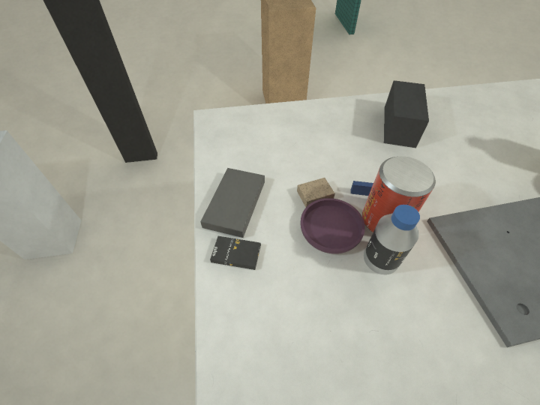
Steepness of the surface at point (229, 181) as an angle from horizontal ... 0 degrees
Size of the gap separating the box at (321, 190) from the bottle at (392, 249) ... 10 centimetres
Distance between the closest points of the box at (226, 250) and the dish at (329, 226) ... 7 centimetres
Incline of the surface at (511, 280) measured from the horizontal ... 0 degrees
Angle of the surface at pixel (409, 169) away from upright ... 90 degrees
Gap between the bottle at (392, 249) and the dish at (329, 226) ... 1 centimetre
